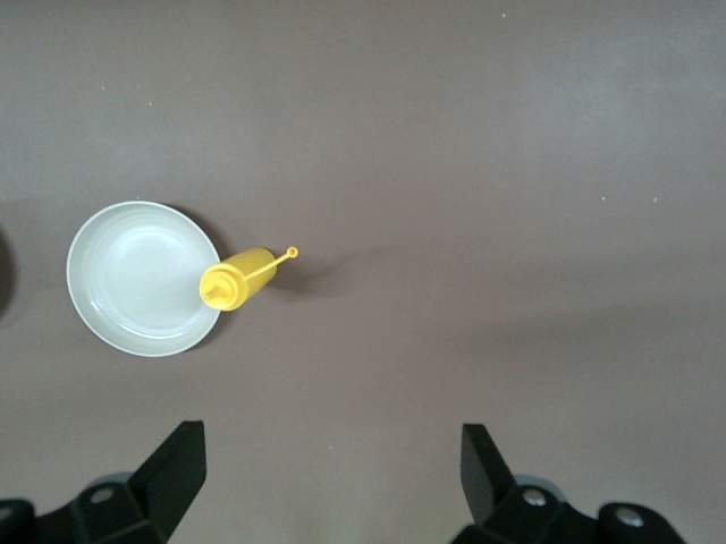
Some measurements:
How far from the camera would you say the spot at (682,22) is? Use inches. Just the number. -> 20.0
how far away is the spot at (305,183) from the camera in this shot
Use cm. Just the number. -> 54.5
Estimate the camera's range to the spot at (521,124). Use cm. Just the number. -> 52.9
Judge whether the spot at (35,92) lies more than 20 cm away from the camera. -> yes
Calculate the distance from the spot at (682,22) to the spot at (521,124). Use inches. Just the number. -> 8.4
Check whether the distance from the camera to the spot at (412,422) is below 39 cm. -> no
